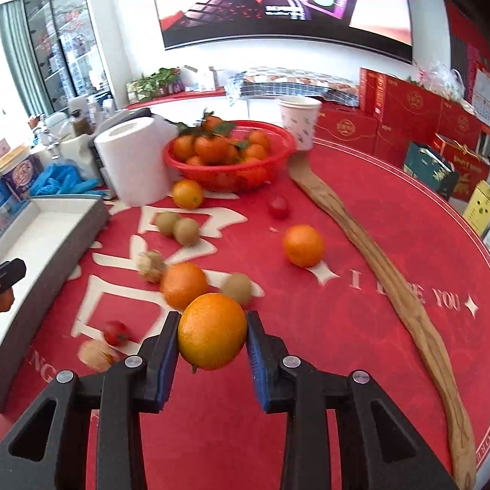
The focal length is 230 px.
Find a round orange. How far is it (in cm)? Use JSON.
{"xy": [212, 331], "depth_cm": 9.3}
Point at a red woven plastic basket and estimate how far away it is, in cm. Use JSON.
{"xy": [233, 172], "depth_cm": 22.2}
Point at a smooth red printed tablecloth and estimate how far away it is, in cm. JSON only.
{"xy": [343, 339], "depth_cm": 14.5}
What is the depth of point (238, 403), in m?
0.13
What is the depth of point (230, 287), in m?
0.17
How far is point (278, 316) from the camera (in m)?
0.17
